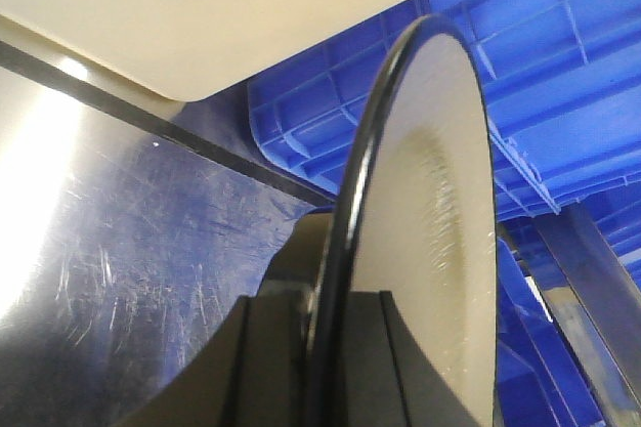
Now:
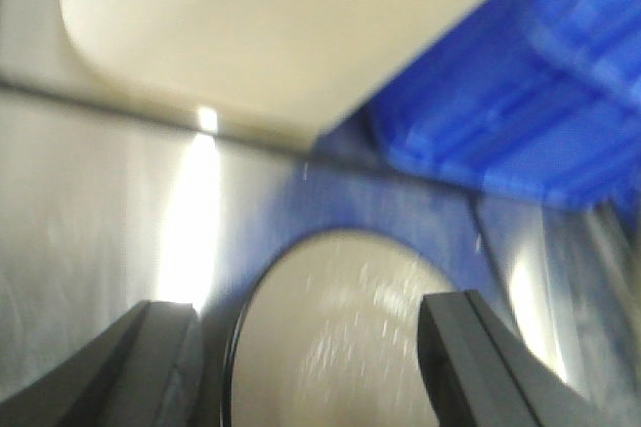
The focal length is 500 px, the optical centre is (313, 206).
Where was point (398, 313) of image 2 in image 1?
hidden
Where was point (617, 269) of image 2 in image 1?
hidden
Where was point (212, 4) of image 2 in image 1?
out of view
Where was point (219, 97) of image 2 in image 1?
[56, 23]
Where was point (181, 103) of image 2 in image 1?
[0, 17]
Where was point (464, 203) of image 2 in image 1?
hidden
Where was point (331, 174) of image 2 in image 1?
[188, 156]
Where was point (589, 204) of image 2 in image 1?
hidden
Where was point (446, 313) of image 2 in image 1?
on the gripper
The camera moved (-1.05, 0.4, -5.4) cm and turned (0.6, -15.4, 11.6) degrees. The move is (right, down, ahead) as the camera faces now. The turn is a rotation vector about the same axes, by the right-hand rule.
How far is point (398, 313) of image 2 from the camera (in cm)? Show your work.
In image 1: hidden, so can't triangulate
Depth ≈ 33.1 cm
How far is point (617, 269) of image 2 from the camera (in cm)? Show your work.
In image 1: hidden, so can't triangulate
Depth ≈ 67.7 cm
